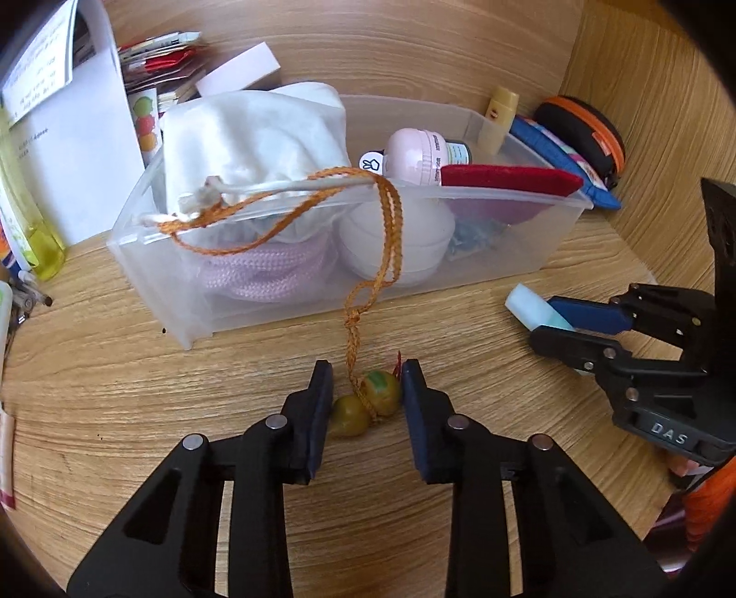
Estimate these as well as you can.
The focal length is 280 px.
What's farther from the viewpoint: the white pouch near <258, 138> or the spot at pixel <588, 327>?
the spot at pixel <588, 327>
How far from the camera would you say the gourd charm near <366, 406> is?
11.5 cm
closer to camera: the spot at pixel <417, 435> or the spot at pixel <304, 336>?
the spot at pixel <417, 435>
Of the two, the spot at pixel <194, 186> and the spot at pixel <542, 105>, which is closest to the camera?
the spot at pixel <194, 186>
How far off is the spot at pixel <246, 227> from whoever took this picture?
8.5 cm
